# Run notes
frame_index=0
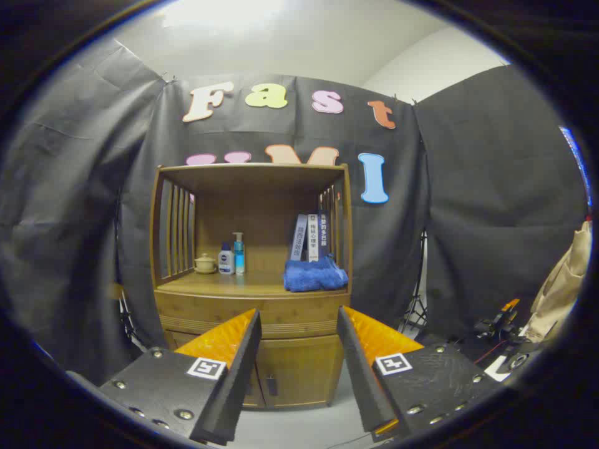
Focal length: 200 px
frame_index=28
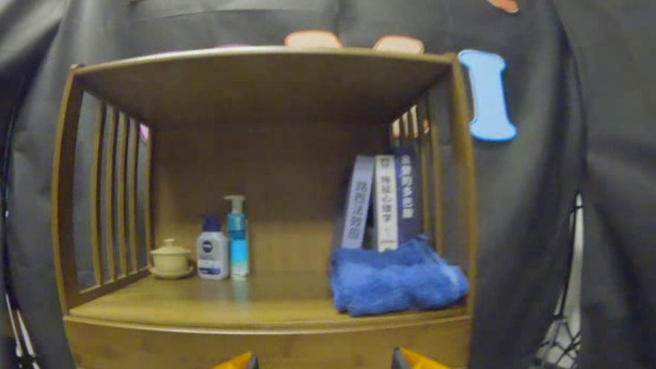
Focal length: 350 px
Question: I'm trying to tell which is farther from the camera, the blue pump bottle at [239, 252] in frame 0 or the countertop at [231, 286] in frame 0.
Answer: The blue pump bottle.

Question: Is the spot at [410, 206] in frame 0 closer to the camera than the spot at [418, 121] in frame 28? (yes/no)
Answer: No.

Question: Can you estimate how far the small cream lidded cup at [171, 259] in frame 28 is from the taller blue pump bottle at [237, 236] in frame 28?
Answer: 143 mm.

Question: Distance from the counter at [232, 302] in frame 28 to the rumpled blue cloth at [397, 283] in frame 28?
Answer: 240 mm.

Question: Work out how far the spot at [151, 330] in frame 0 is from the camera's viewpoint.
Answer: 687 mm.

